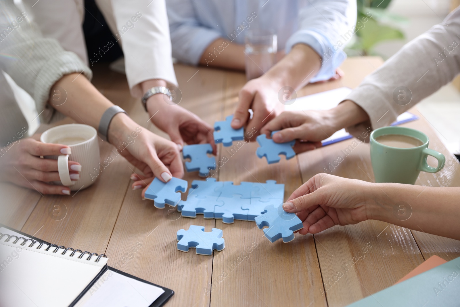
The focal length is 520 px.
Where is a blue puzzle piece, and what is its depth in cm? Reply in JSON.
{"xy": [279, 223], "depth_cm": 72.6}
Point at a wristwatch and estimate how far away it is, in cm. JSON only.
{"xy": [153, 93], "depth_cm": 97.8}
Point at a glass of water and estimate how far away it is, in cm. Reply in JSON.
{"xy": [259, 52], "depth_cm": 114.4}
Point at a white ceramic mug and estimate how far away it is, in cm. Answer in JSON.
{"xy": [78, 151], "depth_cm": 81.6}
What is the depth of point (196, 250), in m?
0.71
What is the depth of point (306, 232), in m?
0.73
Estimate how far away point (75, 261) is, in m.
0.69
